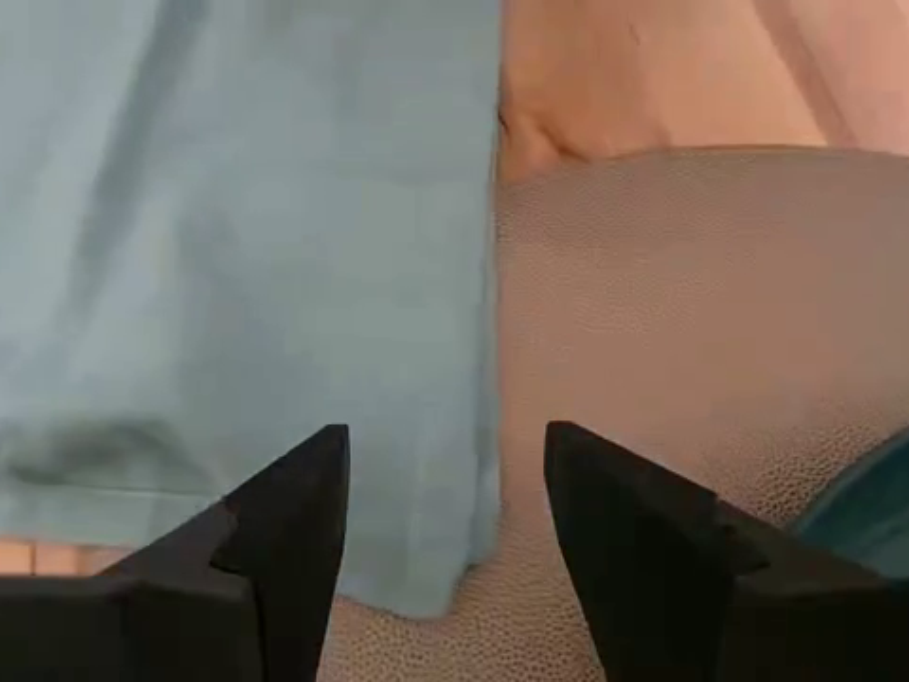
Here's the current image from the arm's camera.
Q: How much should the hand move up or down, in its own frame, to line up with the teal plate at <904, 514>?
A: down 1.1 inches
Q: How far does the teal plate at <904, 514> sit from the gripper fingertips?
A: 4.5 inches
